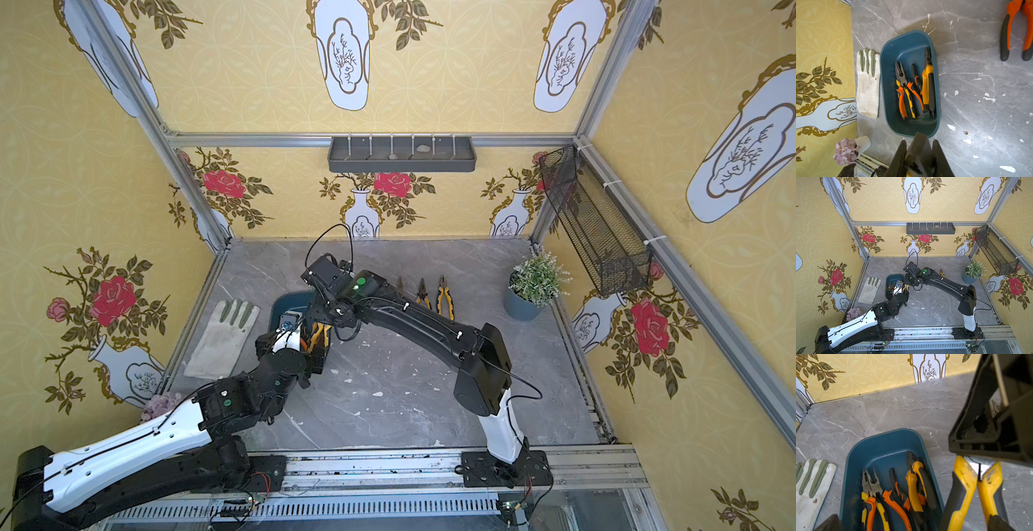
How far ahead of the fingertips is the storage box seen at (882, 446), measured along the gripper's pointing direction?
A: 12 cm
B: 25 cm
B
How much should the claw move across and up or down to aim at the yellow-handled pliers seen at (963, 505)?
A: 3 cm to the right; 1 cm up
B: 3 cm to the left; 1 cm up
A
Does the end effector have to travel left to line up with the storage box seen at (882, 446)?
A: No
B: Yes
B
